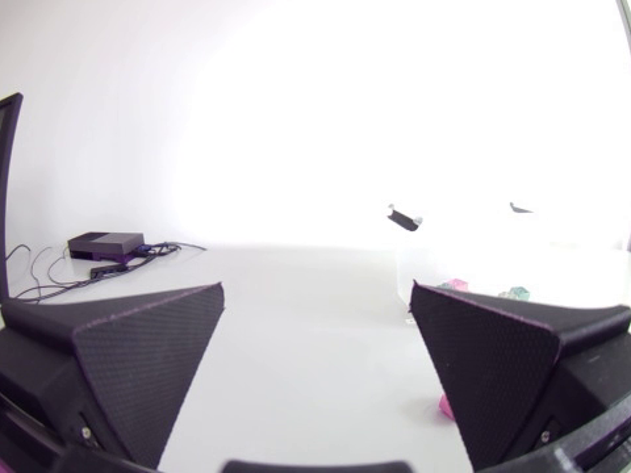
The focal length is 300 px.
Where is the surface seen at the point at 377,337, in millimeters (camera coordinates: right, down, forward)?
(91, 148, 413)

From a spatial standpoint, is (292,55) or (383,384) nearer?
(383,384)

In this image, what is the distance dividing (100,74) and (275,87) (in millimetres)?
621

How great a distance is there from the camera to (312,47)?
26.57 inches

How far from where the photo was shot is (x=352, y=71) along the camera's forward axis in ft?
2.27

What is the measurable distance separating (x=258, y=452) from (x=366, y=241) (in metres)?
0.66

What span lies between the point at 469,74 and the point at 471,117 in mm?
132

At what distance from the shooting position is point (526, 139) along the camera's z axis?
0.72 meters

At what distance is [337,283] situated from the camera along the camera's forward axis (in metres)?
0.60

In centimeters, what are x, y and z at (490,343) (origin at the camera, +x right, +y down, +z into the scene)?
(3.6, 2.3, 5.1)

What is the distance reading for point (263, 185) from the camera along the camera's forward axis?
0.78 meters

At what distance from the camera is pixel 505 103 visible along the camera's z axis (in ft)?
2.28

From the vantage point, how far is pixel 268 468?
203 millimetres

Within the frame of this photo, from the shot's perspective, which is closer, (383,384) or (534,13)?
(383,384)

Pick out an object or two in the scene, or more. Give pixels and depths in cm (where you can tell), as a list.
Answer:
- container (460,250): 37.6 cm
- brick (446,404)

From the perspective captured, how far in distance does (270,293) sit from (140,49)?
82.3cm

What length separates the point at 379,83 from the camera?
69.9 cm

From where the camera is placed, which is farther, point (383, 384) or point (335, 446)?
point (383, 384)
